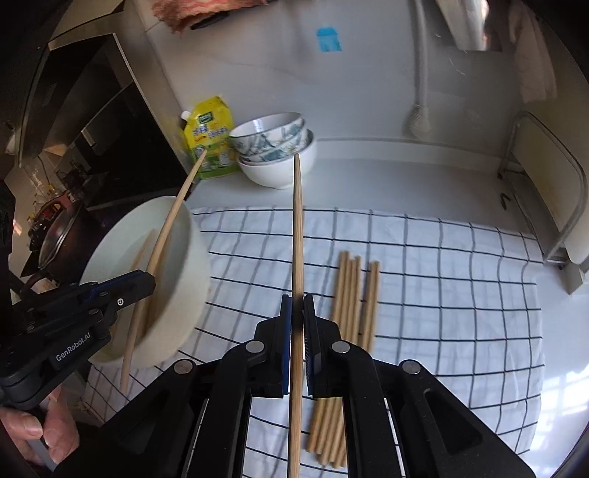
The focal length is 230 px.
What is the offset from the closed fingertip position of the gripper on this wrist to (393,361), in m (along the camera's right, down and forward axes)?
(0.099, 0.078, 0.068)

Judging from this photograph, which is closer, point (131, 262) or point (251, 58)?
point (251, 58)

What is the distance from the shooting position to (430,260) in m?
0.248

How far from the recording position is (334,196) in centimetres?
35.7

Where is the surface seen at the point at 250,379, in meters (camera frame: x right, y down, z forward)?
(-0.015, 0.044, 0.067)

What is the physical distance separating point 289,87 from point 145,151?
348 mm

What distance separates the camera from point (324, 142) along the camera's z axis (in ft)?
1.290

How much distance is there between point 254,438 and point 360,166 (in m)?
0.444

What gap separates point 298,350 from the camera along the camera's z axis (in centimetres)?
11.5

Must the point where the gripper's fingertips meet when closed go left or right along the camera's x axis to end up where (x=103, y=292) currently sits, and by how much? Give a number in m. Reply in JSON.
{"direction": "left", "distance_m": 0.127}

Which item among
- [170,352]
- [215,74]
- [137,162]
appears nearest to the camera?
[170,352]

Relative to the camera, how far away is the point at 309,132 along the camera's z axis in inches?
13.39

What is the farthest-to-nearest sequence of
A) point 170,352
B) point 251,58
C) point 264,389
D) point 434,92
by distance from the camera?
point 251,58 → point 434,92 → point 170,352 → point 264,389

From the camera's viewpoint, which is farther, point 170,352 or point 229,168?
point 229,168

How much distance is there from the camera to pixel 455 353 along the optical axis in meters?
0.180

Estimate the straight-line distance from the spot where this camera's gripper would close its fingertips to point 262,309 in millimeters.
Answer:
146

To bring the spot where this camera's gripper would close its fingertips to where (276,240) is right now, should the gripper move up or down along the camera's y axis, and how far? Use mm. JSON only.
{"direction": "up", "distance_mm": 52}

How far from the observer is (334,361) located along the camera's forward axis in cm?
7.4

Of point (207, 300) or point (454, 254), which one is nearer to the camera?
point (454, 254)

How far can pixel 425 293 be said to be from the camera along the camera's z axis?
229mm

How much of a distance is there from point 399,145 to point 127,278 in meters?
0.438

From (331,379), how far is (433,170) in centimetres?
41.6

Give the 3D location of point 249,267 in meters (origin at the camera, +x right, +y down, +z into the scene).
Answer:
(-0.063, 0.023, 0.306)

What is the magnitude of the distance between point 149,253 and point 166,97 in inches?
12.87

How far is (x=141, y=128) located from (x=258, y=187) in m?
0.298

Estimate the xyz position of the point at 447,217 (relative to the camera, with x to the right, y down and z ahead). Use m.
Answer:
(0.229, -0.051, 0.284)

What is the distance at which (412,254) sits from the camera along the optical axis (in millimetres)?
258
